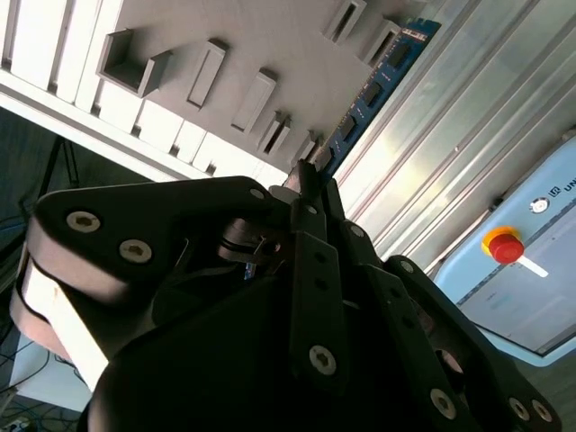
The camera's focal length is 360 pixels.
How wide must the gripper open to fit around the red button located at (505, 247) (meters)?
approx. 0.03 meters
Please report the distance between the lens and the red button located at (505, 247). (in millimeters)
approx. 341 millimeters
